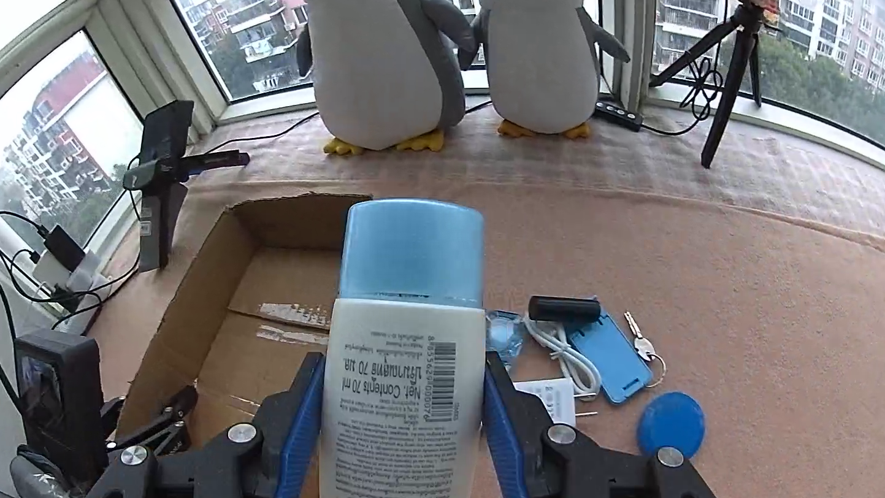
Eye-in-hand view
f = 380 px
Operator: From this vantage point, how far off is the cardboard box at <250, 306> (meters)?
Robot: approximately 0.333 meters
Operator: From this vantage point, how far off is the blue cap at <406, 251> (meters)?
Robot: approximately 0.100 meters
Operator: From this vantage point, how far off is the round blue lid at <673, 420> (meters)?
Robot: approximately 0.179 meters
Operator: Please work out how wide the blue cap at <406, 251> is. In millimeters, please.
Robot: approximately 28 millimeters
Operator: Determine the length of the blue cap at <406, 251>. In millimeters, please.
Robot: approximately 40 millimeters
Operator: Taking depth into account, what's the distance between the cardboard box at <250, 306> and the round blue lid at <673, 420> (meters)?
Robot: approximately 0.354 meters
